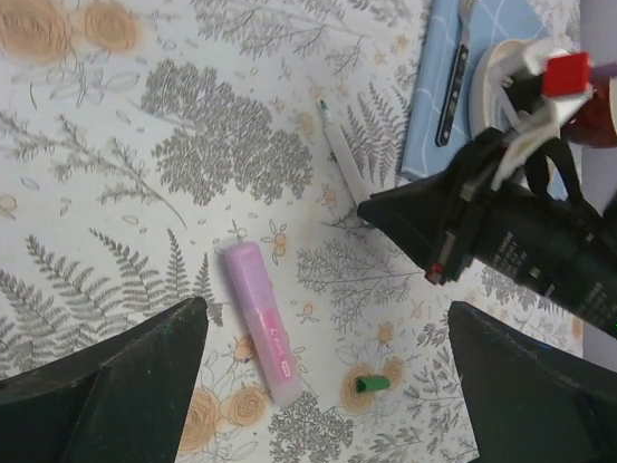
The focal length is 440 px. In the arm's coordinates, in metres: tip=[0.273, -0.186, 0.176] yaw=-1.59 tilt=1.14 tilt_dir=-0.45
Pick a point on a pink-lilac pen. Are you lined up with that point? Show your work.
Pink-lilac pen: pixel (243, 259)
Where the gripper would land, going straight down: (157, 305)
Offset right in the image: about 0.046 m
Offset up in the image: about 0.030 m
Image right, in the arm's axes = (cos(yaw), sin(yaw)) = (cos(-1.59), sin(-1.59)) = (-0.019, -1.000)
Image up, in the arm's axes = (-sin(yaw), cos(yaw)) = (1.000, -0.019)
Move = offset right * image right + offset up * image up = 0.046 * (-0.019, -1.000) + 0.030 * (1.000, -0.019) = (0.029, -0.047) m
Goal = tip + move = (0.273, -0.186) + (0.029, -0.047) = (0.302, -0.233) m
Distance to move = sqrt(0.029^2 + (-0.047)^2) = 0.055 m
Lined up (within 0.02 m)? 0.055 >= 0.02, so no
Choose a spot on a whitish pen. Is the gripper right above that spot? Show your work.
Whitish pen: pixel (333, 131)
Where the gripper would land, going straight down: (157, 305)
Offset right in the image: about 0.129 m
Offset up in the image: about 0.141 m
Image right, in the arm's axes = (cos(yaw), sin(yaw)) = (cos(-1.59), sin(-1.59)) = (-0.019, -1.000)
Image up, in the arm's axes = (-sin(yaw), cos(yaw)) = (1.000, -0.019)
Move = offset right * image right + offset up * image up = 0.129 * (-0.019, -1.000) + 0.141 * (1.000, -0.019) = (0.139, -0.132) m
Goal = tip + move = (0.273, -0.186) + (0.139, -0.132) = (0.412, -0.318) m
Distance to move = sqrt(0.139^2 + (-0.132)^2) = 0.192 m
Lined up (within 0.02 m)? 0.192 >= 0.02, so no
